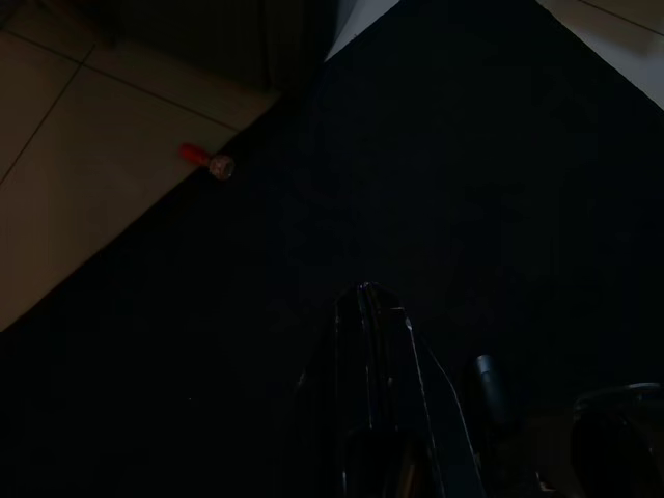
Estimate the distance between the camera and point 369,415. [inches] A rough figure will do. 3 inches
depth from camera for point 296,228
[inches] A rough figure will do. 26 inches
I want to know how far point 310,283 is from the camera. [inches] A rough figure will do. 25 inches
Which sits closer to the camera, point 400,356 or point 485,88, in this frame? Point 400,356
